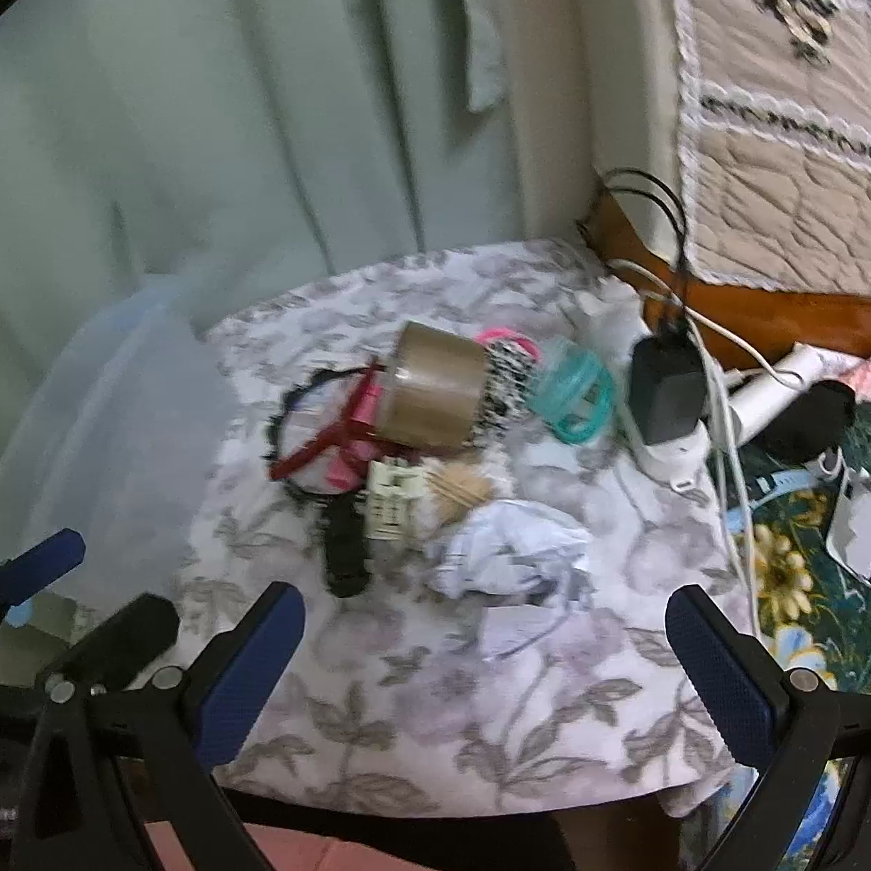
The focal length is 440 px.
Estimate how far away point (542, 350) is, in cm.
37.6
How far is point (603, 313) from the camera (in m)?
0.285
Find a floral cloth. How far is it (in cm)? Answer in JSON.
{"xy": [388, 715], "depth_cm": 23.0}
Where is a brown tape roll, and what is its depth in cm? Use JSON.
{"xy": [435, 376], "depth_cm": 26.1}
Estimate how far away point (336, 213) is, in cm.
41.0
